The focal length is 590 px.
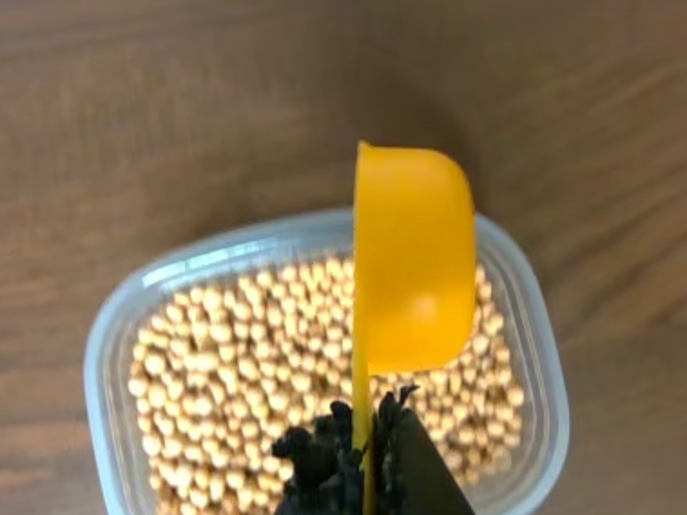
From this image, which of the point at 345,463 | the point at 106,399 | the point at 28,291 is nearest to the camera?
the point at 345,463

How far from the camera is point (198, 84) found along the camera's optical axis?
0.286 metres

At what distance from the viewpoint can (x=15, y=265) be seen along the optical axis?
278 millimetres

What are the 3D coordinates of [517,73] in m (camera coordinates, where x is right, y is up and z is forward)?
(0.086, 0.091, 0.288)

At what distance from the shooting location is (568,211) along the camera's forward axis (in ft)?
0.923

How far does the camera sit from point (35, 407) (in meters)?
0.272

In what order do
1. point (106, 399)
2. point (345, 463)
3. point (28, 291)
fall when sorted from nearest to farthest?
point (345, 463) < point (106, 399) < point (28, 291)

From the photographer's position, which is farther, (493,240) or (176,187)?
(176,187)

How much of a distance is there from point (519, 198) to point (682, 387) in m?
0.116

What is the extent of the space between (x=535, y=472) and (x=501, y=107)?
0.171 metres

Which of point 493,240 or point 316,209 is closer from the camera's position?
point 493,240

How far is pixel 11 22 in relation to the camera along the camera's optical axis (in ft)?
0.949

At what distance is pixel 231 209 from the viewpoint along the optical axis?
0.920ft

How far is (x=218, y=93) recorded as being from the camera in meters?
0.286

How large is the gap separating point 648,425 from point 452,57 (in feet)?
0.651

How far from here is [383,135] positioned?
0.930 feet

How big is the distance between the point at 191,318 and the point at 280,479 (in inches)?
2.68

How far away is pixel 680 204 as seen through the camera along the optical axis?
0.282m

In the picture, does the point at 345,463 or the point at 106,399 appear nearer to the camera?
the point at 345,463

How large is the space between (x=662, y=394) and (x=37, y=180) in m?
0.312

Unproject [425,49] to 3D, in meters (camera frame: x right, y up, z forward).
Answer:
(0.040, 0.103, 0.289)

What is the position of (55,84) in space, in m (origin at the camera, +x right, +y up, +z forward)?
(-0.140, 0.084, 0.286)

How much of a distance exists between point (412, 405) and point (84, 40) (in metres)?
0.233
